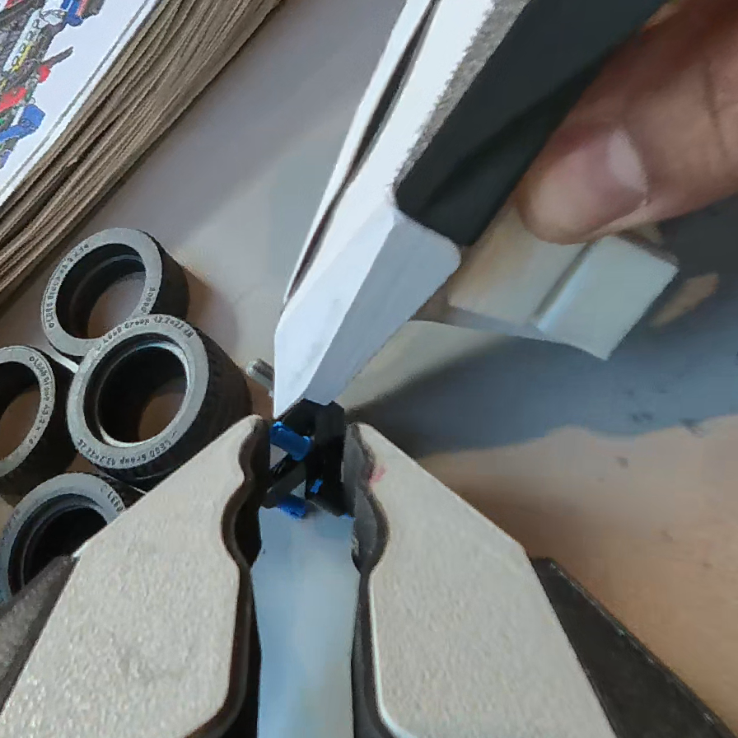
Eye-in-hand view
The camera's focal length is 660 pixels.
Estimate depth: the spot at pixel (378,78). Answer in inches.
5.7 inches.

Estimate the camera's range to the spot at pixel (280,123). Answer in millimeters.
217 millimeters.

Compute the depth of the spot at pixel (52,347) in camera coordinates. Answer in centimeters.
20.7 centimeters.

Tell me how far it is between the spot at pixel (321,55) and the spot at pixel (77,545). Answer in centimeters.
16.4 centimeters.

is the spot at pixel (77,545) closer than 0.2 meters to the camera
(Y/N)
Y.

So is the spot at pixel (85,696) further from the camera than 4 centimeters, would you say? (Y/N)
Y.

